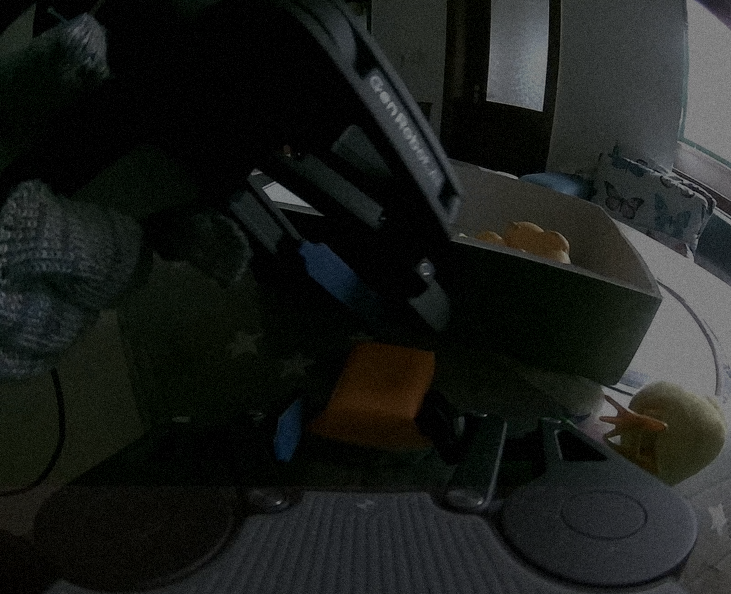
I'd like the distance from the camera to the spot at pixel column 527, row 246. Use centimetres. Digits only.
23.8
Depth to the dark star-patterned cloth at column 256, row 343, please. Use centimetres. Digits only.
21.0
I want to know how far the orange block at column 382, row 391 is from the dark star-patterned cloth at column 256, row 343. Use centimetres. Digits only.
10.7
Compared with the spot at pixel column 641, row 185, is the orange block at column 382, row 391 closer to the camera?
yes
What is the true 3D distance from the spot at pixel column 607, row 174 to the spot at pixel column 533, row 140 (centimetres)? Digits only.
84.5
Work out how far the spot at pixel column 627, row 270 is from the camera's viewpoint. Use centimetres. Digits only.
19.5
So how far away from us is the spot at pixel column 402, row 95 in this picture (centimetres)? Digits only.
6.6
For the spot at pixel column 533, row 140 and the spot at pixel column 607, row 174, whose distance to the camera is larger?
spot at pixel column 533, row 140
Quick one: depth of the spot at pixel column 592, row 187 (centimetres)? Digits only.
128.7
